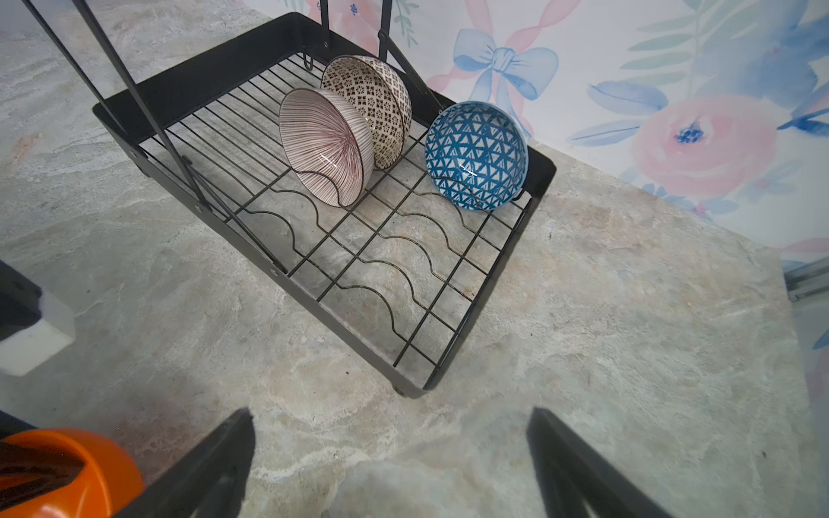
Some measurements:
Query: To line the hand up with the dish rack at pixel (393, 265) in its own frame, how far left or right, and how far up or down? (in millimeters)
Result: right by 4, down by 57
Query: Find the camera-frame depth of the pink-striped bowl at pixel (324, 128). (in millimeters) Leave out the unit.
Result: 328
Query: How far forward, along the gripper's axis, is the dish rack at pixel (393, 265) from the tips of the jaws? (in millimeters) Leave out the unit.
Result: 210
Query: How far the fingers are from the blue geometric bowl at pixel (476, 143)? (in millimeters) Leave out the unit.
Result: 332
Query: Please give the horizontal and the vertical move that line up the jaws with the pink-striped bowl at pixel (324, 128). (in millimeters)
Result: left by 73, up by 64
